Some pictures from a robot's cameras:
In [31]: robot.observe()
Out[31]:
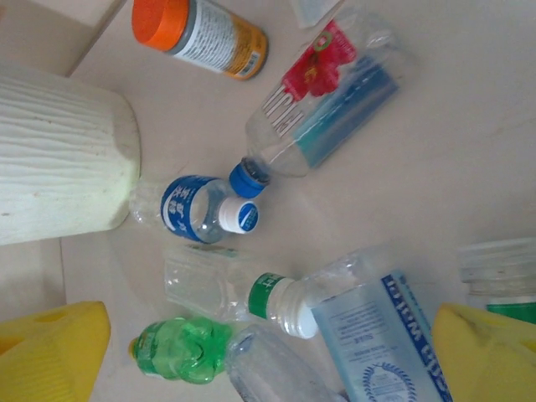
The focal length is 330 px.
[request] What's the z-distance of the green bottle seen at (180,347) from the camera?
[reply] about 31.6 cm
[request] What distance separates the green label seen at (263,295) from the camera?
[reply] about 25.2 cm
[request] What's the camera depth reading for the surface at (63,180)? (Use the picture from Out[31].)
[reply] about 38.7 cm
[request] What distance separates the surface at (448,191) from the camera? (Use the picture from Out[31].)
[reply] about 20.8 cm
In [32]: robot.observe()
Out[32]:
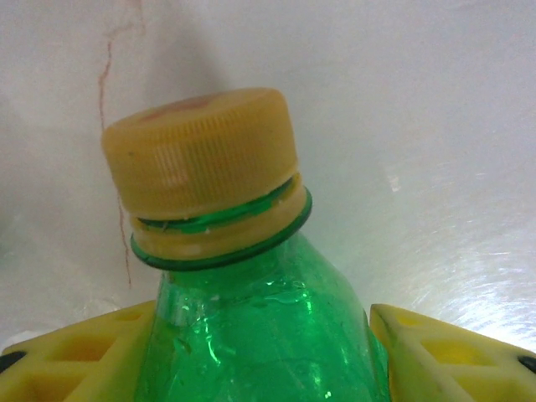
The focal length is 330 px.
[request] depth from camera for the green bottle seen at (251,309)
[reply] about 6.4 cm
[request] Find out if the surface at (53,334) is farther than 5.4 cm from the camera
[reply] yes
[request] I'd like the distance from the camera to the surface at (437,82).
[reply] about 7.9 cm
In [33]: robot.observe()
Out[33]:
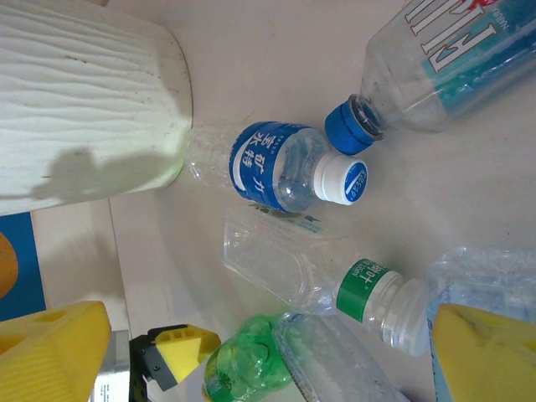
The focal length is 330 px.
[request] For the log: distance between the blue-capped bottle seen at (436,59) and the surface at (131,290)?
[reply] about 63.7 cm
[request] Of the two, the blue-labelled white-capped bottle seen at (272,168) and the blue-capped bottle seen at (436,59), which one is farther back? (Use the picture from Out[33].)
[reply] the blue-labelled white-capped bottle
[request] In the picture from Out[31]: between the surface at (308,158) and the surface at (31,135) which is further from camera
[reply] the surface at (31,135)
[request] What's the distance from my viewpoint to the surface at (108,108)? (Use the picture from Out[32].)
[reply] about 8.1 cm
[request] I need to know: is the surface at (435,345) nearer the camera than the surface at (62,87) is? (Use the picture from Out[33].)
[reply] yes
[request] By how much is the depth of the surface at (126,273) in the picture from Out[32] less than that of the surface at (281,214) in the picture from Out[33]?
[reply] 14.4 cm
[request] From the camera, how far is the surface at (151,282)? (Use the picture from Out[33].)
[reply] about 54.8 cm
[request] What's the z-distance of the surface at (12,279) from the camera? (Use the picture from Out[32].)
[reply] about 10.3 cm
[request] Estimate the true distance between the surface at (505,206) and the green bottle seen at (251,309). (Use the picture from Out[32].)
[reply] about 8.1 cm
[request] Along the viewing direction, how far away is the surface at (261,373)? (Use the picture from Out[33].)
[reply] about 25.8 cm
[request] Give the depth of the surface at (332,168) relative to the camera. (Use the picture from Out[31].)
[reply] about 26.3 cm
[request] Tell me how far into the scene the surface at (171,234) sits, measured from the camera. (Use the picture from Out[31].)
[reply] about 41.5 cm
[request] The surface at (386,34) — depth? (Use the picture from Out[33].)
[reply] about 15.4 cm
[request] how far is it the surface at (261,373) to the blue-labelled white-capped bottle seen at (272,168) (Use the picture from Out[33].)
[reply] about 16.5 cm
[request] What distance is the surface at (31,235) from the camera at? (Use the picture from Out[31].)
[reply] about 41.1 cm
